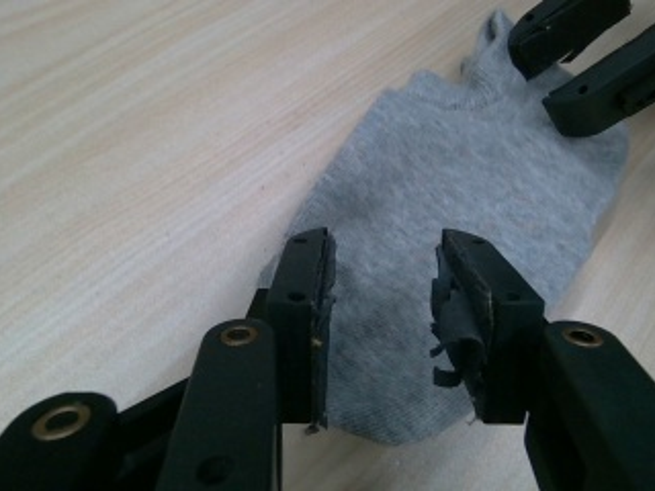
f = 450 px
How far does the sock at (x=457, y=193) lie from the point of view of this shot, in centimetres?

14.6 cm or so.

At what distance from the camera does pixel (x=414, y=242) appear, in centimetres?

It's about 12.7 cm away.

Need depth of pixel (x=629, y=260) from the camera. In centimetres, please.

I'd estimate 15.0 cm.

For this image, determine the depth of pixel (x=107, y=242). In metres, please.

Maybe 0.139 m.

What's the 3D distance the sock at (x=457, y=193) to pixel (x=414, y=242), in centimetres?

Looks like 3.2 cm.

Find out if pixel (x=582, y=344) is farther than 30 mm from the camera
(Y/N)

Y

